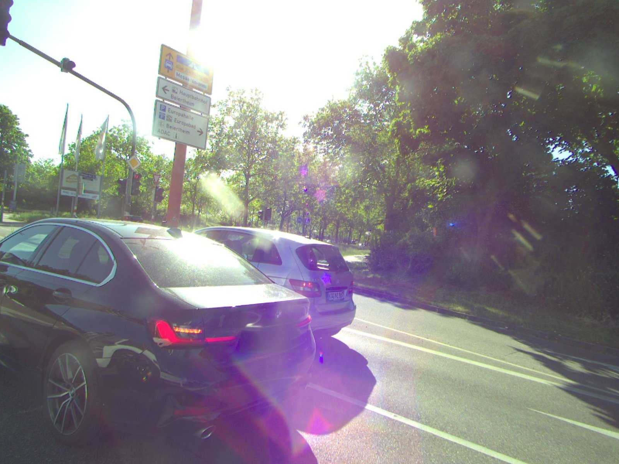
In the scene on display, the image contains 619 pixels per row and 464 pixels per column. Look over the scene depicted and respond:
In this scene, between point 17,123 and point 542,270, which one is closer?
point 542,270

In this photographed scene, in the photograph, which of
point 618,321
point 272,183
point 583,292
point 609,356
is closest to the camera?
point 609,356

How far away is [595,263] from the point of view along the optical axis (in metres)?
12.1

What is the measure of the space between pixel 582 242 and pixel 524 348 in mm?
9810

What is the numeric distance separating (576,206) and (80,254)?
18.0 m

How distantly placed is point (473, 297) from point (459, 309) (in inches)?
80.1

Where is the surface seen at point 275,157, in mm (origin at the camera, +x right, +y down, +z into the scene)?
(-2993, -6269, 33551)

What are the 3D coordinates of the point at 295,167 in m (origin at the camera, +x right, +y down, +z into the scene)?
(-1.25, -5.55, 34.49)

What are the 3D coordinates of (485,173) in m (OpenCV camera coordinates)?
(5.40, -1.74, 11.80)

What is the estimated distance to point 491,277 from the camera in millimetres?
13442

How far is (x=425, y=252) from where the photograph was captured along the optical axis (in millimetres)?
15389

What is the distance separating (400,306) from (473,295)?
10.3 ft

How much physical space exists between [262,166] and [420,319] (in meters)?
28.2

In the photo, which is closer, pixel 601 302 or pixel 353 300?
pixel 353 300

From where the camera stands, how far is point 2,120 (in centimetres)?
5467

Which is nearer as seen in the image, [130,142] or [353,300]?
[353,300]

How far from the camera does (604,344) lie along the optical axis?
861 cm

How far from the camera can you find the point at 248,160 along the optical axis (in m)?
36.4

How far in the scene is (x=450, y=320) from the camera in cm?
1006

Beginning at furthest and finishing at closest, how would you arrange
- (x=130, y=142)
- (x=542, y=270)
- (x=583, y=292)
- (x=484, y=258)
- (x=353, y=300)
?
(x=130, y=142) → (x=484, y=258) → (x=542, y=270) → (x=583, y=292) → (x=353, y=300)

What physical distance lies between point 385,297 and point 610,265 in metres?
6.94

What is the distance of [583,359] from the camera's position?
741 centimetres

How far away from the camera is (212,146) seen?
34048mm
